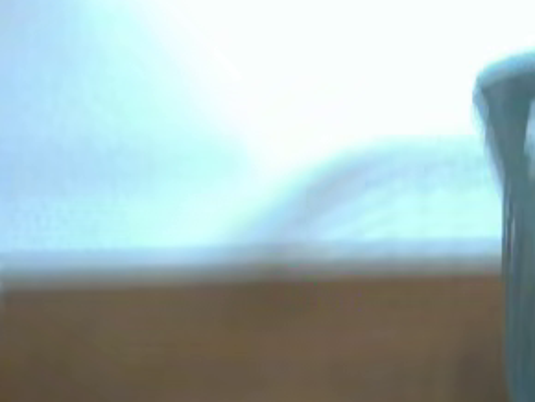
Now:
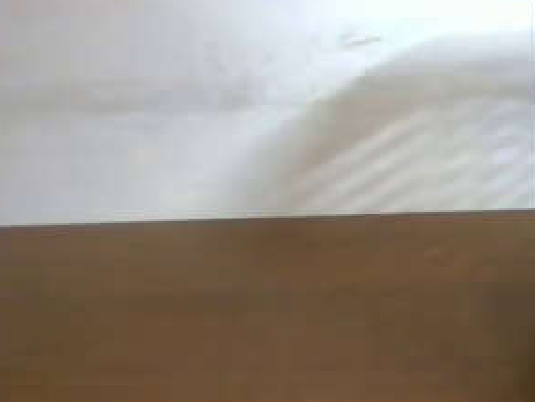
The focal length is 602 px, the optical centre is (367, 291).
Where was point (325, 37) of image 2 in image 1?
[310, 119]
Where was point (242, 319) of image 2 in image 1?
[249, 401]
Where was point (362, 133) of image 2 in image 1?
[345, 196]
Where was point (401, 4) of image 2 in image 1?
[381, 92]
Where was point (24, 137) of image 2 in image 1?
[25, 199]
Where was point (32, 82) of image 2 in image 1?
[28, 153]
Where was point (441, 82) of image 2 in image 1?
[419, 156]
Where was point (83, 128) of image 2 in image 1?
[81, 191]
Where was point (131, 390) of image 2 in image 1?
out of view
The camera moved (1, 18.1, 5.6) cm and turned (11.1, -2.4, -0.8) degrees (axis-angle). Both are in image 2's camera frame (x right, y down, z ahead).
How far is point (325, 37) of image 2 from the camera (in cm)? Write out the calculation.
In image 1: (310, 119)
Lens distortion: small
Without the rotation = (310, 119) rotated by (-11.1, 2.4, 0.8) degrees = (338, 240)
Parallax in y = 240 − 37 = 203 px
Pixels from centre = 240 − 291 = -51 px
Depth = (focal length × move down − pixels from centre × move ahead) / parallax = (602 × 18.1 − (-51) × 5.6) / 203 = (10896.2 − (-285.6)) / 203 = 11181.8 / 203 = 55.1 cm
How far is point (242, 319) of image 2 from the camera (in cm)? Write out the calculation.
In image 1: (249, 401)
Lens distortion: small
Without the rotation = (249, 401) rotated by (-11.1, 2.4, 0.8) degrees = (267, 525)
Parallax in y = 525 − 319 = 206 px
Pixels from centre = 525 − 291 = 234 px
Depth = (focal length × move down − pixels from centre × move ahead) / parallax = (602 × 18.1 − 234 × 5.6) / 206 = (10896.2 − 1310.4) / 206 = 9585.8 / 206 = 46.5 cm
